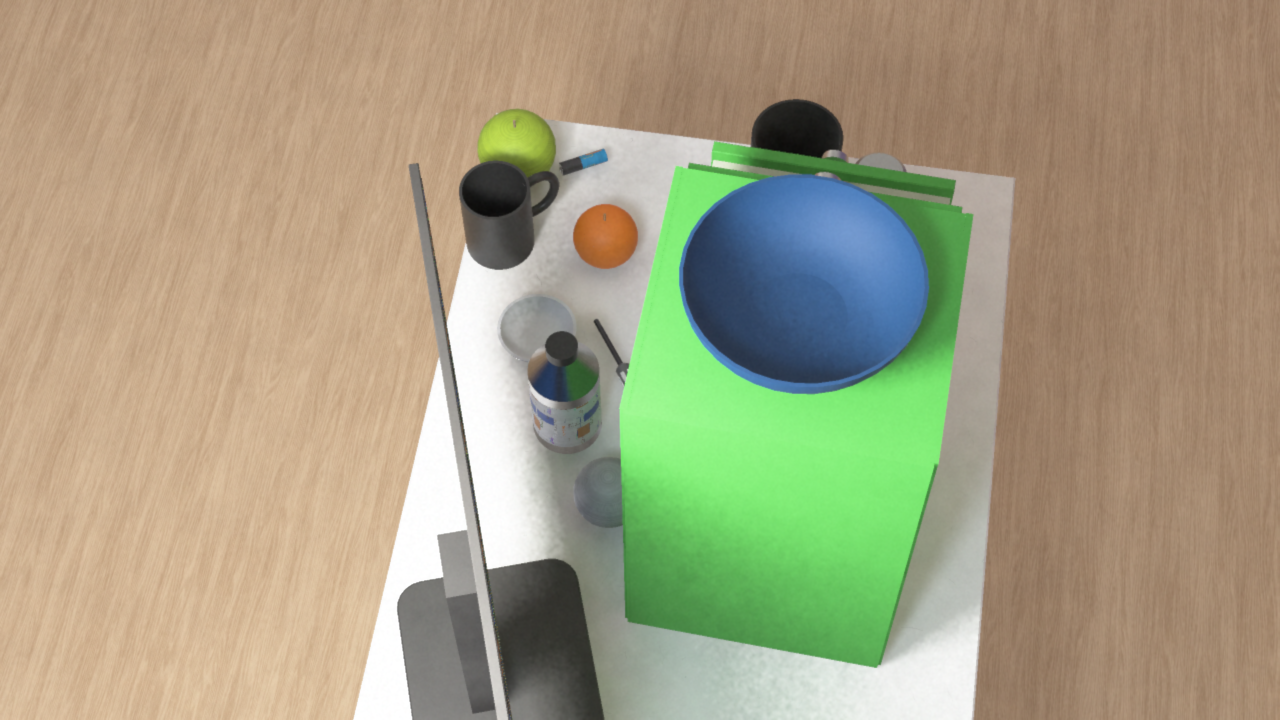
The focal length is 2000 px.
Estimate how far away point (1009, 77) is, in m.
2.980
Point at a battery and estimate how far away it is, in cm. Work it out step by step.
Pixel: (583, 162)
Edge pixels: (559, 169), (606, 154)
Size in the image = sqrt((606 - 559)^2 + (169 - 154)^2) = 49 px
Real size: about 5.1 cm
Depth = focal length * real size / size in the image = 2000 * 5.1 / 49 = 208.2 cm
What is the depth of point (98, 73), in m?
2.990
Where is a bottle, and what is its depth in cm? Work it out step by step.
Pixel: (565, 394)
Edge pixels: (530, 395), (599, 389)
Size in the image = sqrt((599 - 530)^2 + (395 - 389)^2) = 69 px
Real size: about 6.4 cm
Depth = focal length * real size / size in the image = 2000 * 6.4 / 69 = 185.5 cm
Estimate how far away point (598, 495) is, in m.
1.840
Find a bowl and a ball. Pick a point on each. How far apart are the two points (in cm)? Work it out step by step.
Bowl: pixel (533, 323), depth: about 199.6 cm
Ball: pixel (600, 492), depth: about 183.9 cm
Offset in the image plane: about 17.3 cm
Depth offset = 199.6 - 183.9 = 15.7 cm
Total distance = sqrt(offset in the image plane^2 + depth offset^2) = sqrt(17.3^2 + 15.7^2) = 23.4 cm
